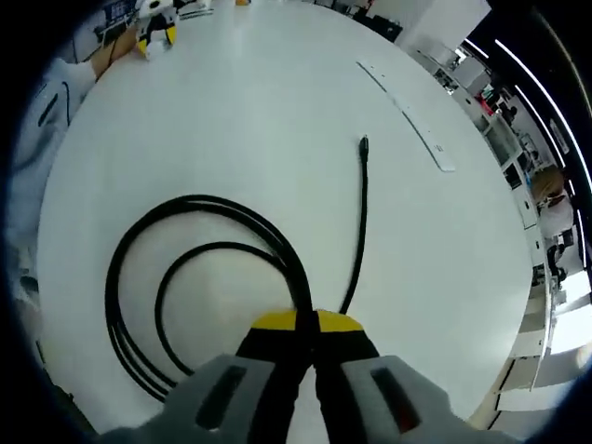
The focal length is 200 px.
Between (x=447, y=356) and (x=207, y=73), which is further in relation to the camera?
(x=207, y=73)

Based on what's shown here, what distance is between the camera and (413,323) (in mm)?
140

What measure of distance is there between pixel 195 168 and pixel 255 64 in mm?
205

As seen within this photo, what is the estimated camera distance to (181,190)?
0.439 feet

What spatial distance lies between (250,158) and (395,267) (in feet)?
0.515

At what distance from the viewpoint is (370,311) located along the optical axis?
0.447 ft

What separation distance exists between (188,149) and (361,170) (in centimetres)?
16.5

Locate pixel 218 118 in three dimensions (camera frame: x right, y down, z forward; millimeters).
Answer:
(-79, -103, 166)

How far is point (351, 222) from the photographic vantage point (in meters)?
0.160

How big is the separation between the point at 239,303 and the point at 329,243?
0.079m

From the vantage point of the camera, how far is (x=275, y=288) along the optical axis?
0.127 meters

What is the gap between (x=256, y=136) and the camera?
0.168 metres

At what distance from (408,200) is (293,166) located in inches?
5.02

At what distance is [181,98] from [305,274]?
0.232 metres

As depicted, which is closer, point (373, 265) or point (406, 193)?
point (373, 265)

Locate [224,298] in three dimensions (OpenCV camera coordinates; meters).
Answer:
(-0.047, 0.050, 0.117)

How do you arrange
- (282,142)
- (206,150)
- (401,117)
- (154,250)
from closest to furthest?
(154,250), (206,150), (282,142), (401,117)

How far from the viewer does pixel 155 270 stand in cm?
11.0

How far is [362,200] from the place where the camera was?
167mm

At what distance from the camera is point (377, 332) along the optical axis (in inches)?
5.15

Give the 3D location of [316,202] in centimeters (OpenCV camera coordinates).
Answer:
(1.6, -1.6, 15.8)

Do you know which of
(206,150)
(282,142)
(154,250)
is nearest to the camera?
(154,250)

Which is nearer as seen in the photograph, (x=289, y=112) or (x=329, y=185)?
(x=329, y=185)
